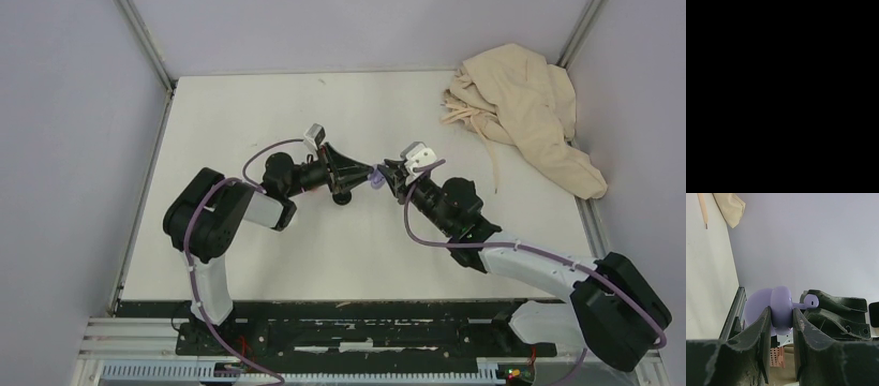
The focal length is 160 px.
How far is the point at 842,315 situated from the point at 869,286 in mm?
686

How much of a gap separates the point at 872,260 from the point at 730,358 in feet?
2.751

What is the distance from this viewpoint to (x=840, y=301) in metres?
0.206

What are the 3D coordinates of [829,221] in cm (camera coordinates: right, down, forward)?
(19.6, -28.1, 64.4)

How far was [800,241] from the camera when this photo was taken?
26.68 inches

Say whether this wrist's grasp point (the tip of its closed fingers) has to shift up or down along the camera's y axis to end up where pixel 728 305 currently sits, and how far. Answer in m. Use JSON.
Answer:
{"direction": "down", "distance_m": 0.035}

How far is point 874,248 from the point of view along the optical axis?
2.316 ft

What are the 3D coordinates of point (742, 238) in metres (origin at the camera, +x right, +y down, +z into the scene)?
(-0.166, -0.216, 0.660)

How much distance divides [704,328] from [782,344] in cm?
25.0

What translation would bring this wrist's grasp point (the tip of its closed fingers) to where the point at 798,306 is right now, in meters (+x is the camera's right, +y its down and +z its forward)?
(0.017, -0.001, 0.016)

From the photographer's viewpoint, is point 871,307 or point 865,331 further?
point 871,307

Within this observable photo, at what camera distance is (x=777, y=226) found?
644 millimetres

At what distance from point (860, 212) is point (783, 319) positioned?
680mm

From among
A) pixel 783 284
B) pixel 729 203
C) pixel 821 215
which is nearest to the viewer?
pixel 729 203

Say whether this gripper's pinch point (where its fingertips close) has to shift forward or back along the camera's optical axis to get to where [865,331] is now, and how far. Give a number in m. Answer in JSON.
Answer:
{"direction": "forward", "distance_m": 0.071}

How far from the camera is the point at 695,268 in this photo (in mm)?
332

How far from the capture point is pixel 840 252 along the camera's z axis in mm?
709

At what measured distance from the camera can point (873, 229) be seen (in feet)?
2.187

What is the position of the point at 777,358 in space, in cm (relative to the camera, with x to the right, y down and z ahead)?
(-2.8, 42.0, 95.9)

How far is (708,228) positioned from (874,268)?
0.731 metres

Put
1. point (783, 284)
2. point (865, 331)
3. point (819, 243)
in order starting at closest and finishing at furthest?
point (865, 331) < point (819, 243) < point (783, 284)

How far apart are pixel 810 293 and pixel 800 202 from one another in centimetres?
56.1

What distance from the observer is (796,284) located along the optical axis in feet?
2.542

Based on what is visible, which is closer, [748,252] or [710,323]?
[710,323]

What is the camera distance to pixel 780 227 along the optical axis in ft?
2.124

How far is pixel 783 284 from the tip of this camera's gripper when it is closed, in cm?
62.5

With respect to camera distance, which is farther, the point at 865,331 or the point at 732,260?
the point at 732,260
